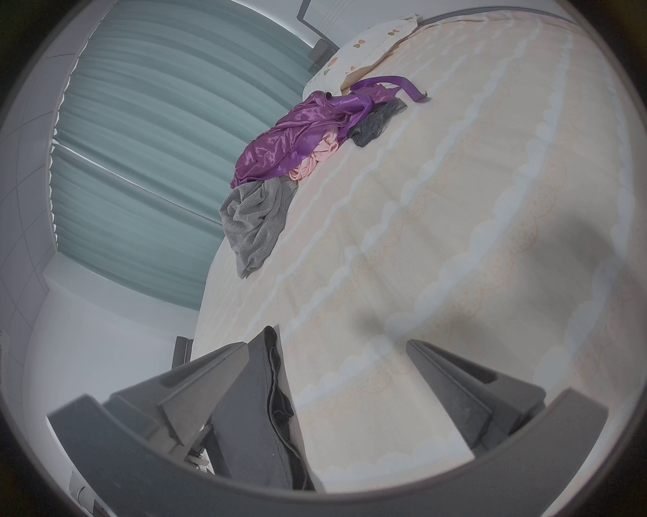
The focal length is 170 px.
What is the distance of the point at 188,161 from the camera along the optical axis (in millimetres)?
1081

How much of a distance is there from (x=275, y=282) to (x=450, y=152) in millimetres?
270

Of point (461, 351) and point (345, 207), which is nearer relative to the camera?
point (461, 351)

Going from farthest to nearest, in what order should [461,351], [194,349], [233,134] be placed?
[233,134], [194,349], [461,351]

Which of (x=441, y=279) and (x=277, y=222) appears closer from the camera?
(x=441, y=279)

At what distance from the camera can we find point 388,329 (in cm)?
11.2

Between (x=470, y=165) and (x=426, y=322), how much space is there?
0.400 ft

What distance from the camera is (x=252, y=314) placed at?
0.294 metres

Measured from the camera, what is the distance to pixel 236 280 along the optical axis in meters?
0.466

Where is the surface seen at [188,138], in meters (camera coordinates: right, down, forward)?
(-1.043, -0.934, 0.968)

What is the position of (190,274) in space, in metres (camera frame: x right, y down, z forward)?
(-1.597, 0.183, 1.798)

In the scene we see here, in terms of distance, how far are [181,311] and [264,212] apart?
276.3 cm

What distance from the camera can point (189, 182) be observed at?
1.191 meters

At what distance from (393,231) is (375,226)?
20mm

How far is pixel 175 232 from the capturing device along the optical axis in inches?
55.96

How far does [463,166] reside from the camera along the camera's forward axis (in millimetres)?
104

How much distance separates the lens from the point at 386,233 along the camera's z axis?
14.3cm

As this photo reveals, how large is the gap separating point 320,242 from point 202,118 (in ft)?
5.039

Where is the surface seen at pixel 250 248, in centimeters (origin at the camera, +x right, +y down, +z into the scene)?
(-13.3, -1.9, 30.5)

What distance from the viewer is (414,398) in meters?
0.079

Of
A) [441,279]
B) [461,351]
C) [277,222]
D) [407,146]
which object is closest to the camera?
[461,351]

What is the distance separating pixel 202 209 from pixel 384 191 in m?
1.735
